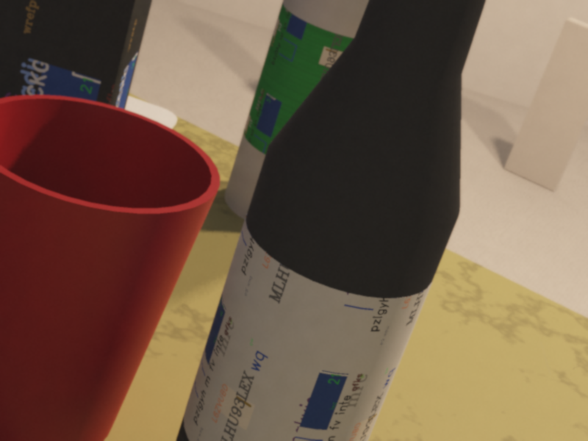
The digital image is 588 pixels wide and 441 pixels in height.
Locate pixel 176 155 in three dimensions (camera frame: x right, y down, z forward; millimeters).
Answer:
(-42, -23, 396)

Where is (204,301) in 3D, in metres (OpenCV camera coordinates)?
(-0.041, 0.038, 0.513)

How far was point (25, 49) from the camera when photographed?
57.0 centimetres

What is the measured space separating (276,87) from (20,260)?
0.846ft

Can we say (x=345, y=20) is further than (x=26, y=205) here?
Yes

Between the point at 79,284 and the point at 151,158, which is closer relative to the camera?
the point at 79,284

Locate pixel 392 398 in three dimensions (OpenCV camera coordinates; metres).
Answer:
(0.043, 0.079, 0.487)

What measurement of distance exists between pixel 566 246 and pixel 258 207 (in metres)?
2.53

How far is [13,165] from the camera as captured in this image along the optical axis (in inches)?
15.41

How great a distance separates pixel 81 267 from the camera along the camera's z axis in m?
0.34

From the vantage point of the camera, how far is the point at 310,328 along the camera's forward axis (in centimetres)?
31.6

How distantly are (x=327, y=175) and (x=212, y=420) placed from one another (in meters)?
0.09

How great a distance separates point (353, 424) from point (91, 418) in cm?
10.0

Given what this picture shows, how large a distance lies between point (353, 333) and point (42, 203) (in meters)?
0.10

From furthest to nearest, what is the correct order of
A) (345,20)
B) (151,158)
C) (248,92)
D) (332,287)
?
(248,92) > (345,20) > (151,158) > (332,287)

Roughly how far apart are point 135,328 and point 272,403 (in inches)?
2.49

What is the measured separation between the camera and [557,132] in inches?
119.66

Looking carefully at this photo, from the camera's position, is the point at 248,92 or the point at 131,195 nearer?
the point at 131,195

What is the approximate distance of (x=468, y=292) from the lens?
60.5 centimetres

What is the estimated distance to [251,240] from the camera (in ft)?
1.06

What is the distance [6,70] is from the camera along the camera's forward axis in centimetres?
57.5

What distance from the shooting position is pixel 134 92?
2815 millimetres

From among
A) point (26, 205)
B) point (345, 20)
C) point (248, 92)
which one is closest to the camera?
point (26, 205)
